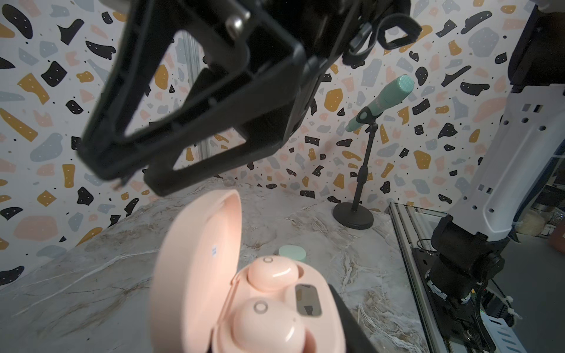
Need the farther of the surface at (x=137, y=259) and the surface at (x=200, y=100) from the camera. the surface at (x=137, y=259)
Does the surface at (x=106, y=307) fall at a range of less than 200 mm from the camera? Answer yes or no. no
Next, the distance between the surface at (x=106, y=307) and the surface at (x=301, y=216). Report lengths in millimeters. 449 mm
